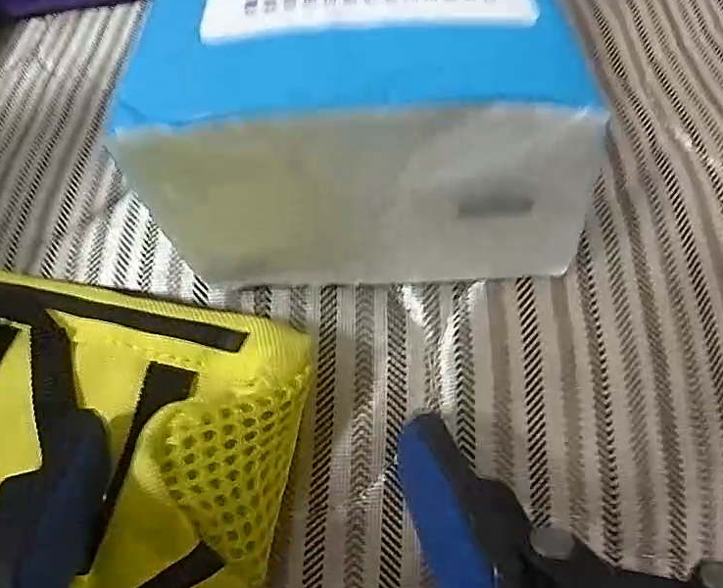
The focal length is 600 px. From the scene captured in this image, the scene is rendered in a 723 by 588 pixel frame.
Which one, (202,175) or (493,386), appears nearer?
(202,175)

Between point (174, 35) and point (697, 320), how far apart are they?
0.446 feet

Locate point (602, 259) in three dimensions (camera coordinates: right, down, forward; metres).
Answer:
(0.061, -0.008, 0.145)

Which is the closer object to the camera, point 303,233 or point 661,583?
point 661,583

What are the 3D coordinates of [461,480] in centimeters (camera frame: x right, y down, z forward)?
(1.6, 2.9, 9.0)

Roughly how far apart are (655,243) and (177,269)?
126 millimetres

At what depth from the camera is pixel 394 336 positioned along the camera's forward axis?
0.458ft

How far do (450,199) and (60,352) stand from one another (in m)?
0.09

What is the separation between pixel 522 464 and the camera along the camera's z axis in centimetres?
12.4

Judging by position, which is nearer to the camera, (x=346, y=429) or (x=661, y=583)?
(x=661, y=583)

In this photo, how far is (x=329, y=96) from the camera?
0.09 metres

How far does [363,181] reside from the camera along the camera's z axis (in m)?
0.11

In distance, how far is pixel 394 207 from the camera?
4.51 inches

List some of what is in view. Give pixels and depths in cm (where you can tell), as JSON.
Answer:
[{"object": "blue tissue package", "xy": [360, 33], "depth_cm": 10.0}, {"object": "yellow mesh pouch", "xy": [224, 461]}]

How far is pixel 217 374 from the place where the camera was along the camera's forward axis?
0.389ft

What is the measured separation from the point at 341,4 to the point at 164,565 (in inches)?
4.25

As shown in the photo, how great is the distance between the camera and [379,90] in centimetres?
9.3

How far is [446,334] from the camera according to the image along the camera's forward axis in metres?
0.14
